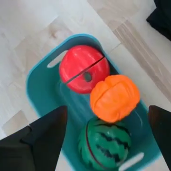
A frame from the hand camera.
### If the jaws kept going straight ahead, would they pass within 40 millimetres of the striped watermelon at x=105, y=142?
nope

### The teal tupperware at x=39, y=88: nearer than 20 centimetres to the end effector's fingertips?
yep

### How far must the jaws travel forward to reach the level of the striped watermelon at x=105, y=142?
0.033 metres more.

